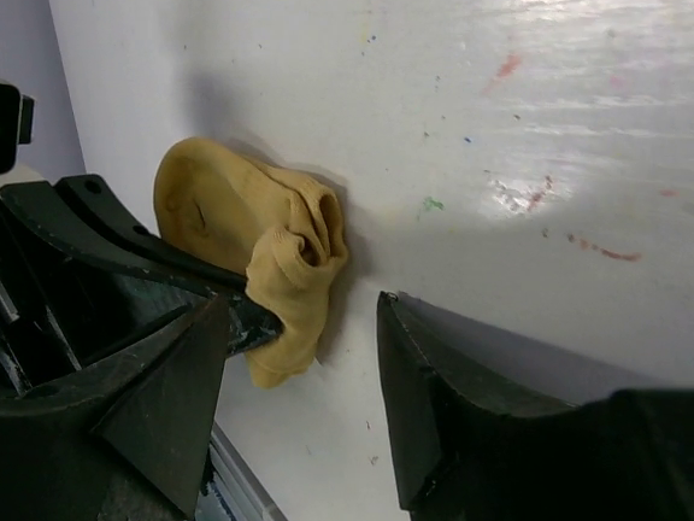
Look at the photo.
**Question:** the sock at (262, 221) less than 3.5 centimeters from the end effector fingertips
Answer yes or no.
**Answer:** no

